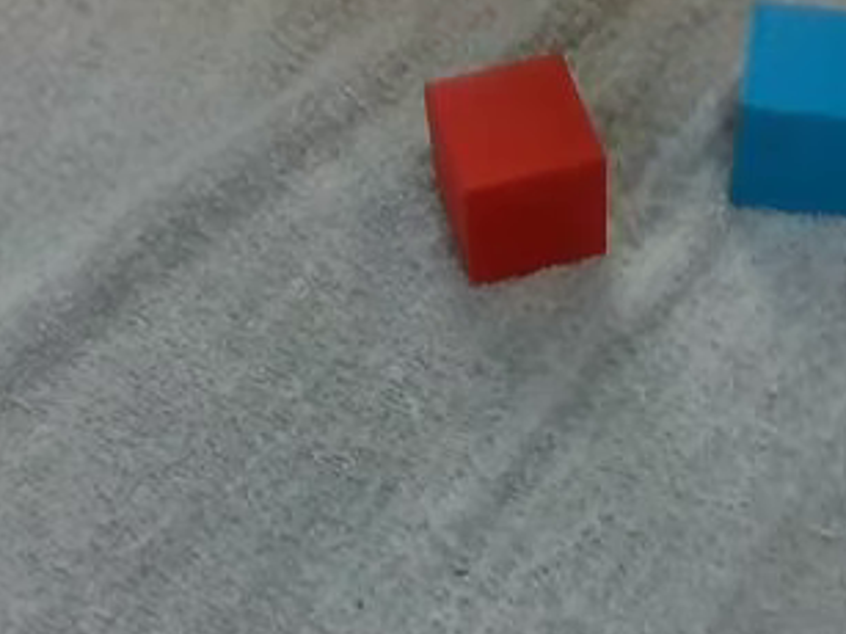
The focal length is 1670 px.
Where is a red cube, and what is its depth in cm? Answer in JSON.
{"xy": [511, 130], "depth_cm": 43.0}
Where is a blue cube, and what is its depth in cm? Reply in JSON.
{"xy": [817, 81], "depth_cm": 43.7}
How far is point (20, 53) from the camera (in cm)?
49.1
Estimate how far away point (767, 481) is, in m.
0.418
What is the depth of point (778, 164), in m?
0.450
